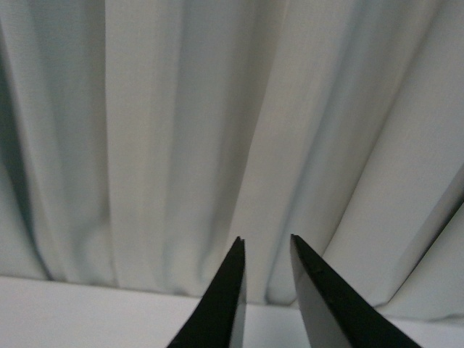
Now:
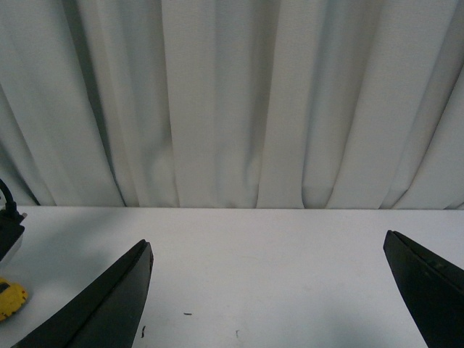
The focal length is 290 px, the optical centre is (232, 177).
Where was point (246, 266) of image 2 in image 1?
out of view
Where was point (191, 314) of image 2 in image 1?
out of view
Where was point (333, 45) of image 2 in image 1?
[328, 156]
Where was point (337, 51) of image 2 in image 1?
[330, 163]
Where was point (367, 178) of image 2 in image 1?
hidden
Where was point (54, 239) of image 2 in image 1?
out of view
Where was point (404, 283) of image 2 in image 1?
on the gripper
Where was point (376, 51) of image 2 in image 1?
[377, 184]
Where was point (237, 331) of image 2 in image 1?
out of view
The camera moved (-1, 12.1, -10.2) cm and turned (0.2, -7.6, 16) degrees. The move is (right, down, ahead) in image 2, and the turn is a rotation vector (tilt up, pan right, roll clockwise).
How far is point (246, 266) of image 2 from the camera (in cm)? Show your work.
Match in image 1: out of view, so can't triangulate
Depth: about 42.5 cm
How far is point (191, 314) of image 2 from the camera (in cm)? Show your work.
Match in image 1: out of view, so can't triangulate
Depth: about 36.0 cm
